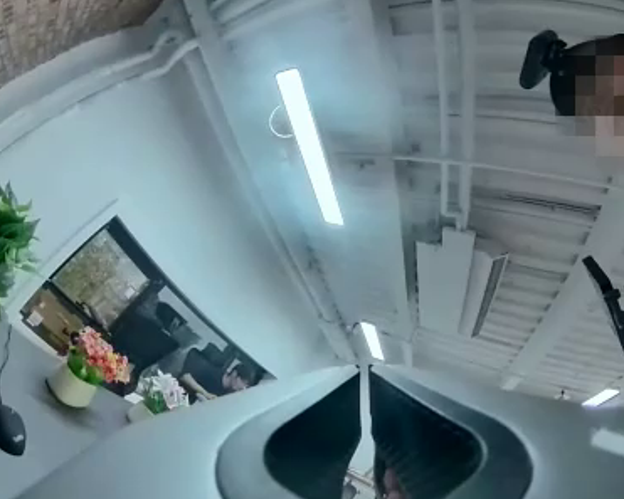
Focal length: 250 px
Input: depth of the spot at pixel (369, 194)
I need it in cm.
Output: It's roughly 245.0 centimeters from the lens.
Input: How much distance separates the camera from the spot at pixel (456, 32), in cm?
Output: The camera is 110.8 centimeters from the spot at pixel (456, 32).
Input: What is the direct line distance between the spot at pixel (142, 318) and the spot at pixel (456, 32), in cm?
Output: My estimate is 286.8 centimeters.
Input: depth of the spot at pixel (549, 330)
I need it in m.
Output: I'd estimate 2.052 meters.
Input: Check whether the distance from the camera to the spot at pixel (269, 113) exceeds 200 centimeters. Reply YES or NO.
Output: YES
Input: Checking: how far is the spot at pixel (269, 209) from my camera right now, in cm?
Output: About 266.3 centimeters.
